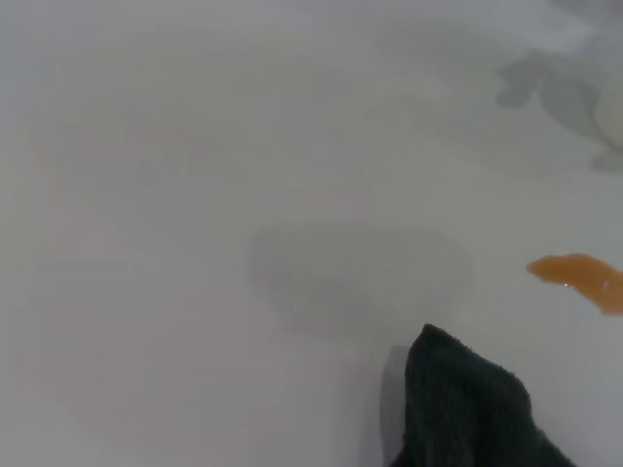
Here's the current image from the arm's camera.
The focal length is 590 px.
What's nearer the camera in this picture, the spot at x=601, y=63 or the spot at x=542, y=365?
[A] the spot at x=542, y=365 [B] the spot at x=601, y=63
[A] the spot at x=542, y=365
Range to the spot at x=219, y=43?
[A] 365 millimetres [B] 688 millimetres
[A] 365 millimetres
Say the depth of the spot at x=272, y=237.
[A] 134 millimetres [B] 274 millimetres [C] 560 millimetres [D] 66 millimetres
[B] 274 millimetres
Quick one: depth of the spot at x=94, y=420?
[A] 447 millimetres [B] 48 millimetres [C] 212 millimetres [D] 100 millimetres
[C] 212 millimetres
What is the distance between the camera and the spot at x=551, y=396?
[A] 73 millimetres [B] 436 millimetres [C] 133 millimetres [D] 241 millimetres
[D] 241 millimetres
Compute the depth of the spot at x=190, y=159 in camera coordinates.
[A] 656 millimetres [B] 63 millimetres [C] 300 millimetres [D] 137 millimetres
[C] 300 millimetres
